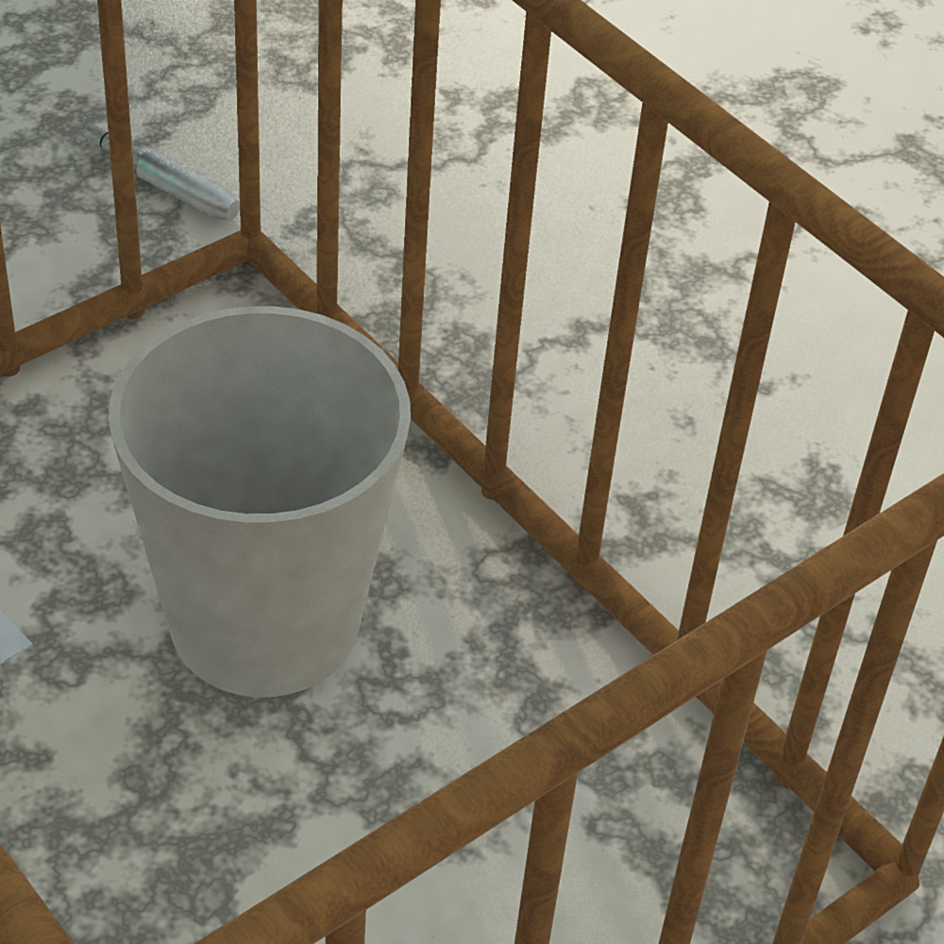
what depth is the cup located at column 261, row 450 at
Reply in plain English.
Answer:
Close to 64.7 cm.
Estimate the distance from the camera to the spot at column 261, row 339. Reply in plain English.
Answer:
Estimated at 62.0 cm.
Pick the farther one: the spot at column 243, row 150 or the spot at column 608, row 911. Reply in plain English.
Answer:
The spot at column 243, row 150, I'd say.
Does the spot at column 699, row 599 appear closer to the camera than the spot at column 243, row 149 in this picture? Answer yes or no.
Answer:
Yes
